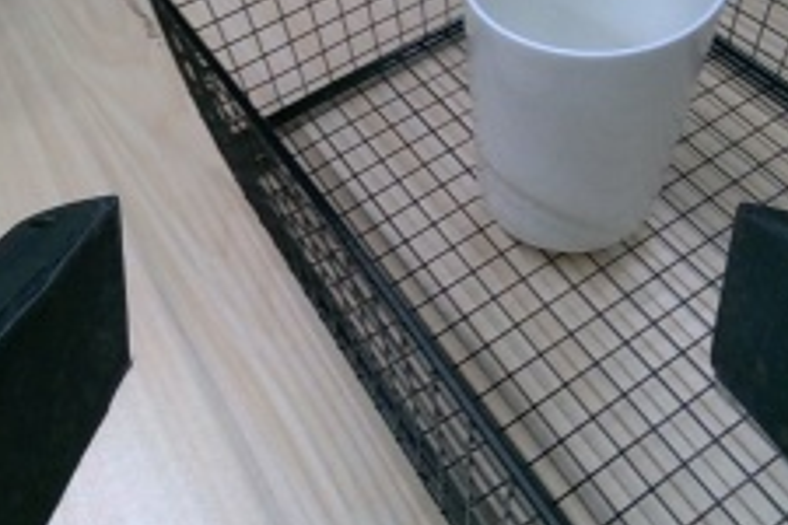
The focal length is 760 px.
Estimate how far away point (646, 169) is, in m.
0.233
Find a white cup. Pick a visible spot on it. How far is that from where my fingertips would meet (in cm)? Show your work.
Where the fingertips would meet: at (405, 225), depth ≈ 11.2 cm
White cup: at (593, 61), depth ≈ 19.0 cm
Forward = object depth - fingertip depth = 19.0 - 11.2 = 7.8 cm
Right of the fingertips ≈ 5.3 cm
Down from the fingertips ≈ -3.7 cm
Total distance = √(forward² + right² + down²) = √(7.8² + 5.3² + (-3.7)²) = 10.1 cm
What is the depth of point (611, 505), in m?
0.226
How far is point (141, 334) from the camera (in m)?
0.290
